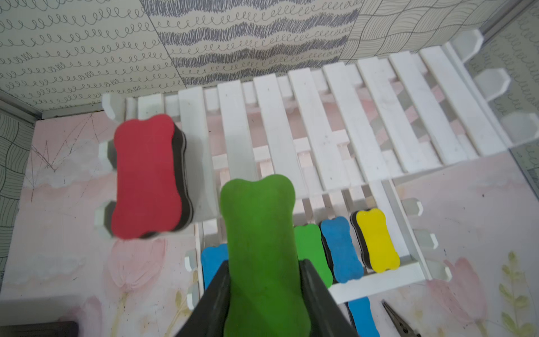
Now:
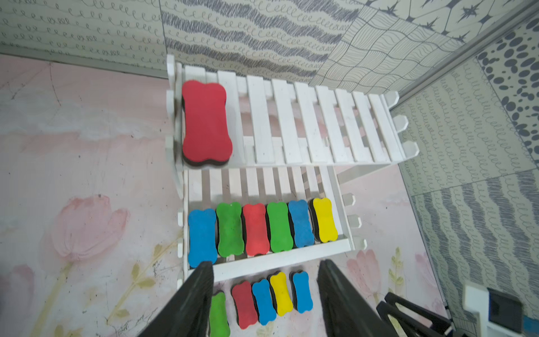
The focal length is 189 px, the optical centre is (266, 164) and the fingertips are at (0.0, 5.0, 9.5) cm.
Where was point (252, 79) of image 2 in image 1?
[225, 87]
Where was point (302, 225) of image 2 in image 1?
[343, 252]
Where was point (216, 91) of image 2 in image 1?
[159, 125]
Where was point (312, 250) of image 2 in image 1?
[363, 284]
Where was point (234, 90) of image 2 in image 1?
[200, 110]
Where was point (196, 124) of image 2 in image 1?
[130, 182]
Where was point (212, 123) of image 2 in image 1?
[152, 178]
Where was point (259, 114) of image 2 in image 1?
[236, 136]
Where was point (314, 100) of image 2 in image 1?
[322, 88]
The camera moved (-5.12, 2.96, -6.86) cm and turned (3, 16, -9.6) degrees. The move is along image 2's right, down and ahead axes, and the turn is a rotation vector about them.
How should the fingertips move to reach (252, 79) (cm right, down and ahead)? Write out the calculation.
In image 1: (225, 87)
Lens distortion: small
Corrected for the turn = (225, 87) rotated by (-3, -16, 9.6) degrees = (181, 81)
Disparity in x = 181 - 252 = -71 px
Pixels from centre = 181 - 266 = -85 px
Depth = (focal length · move right - pixels from centre · move ahead) / disparity = (189 · (-5.12) - (-85) · (-6.86)) / (-71) = (-967.68 - 583.1) / (-71) = -1550.78 / (-71) = 21.8 cm
Right of the camera ≈ -1.6 cm
Down from the camera ≈ -9.2 cm
Offset = (right, down, depth) - fingertips = (-1.6, -9.2, 21.8) - (0.0, 5.0, 9.5) = (-1.6, -14.2, 12.3) cm
Would closing now pinch that exact spot? no
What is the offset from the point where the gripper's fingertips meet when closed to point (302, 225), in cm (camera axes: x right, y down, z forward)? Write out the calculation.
In image 1: (343, 252)
Lens distortion: small
Corrected for the turn = (343, 252) rotated by (-3, -16, 9.6) degrees = (272, 266)
Disparity in y = 266 - 225 = 41 px
Pixels from centre = 266 - 164 = 102 px
Depth = (focal length · move down - pixels from centre · move ahead) / disparity = (189 · 2.96 - 102 · (-6.86)) / 41 = (559.44 - (-699.72)) / 41 = 1259.16 / 41 = 30.7 cm
Right of the camera ≈ 5.9 cm
Down from the camera ≈ 9.3 cm
Offset = (right, down, depth) - fingertips = (5.9, 9.3, 30.7) - (0.0, 5.0, 9.5) = (5.9, 4.3, 21.2) cm
Would closing now pinch that exact spot? no
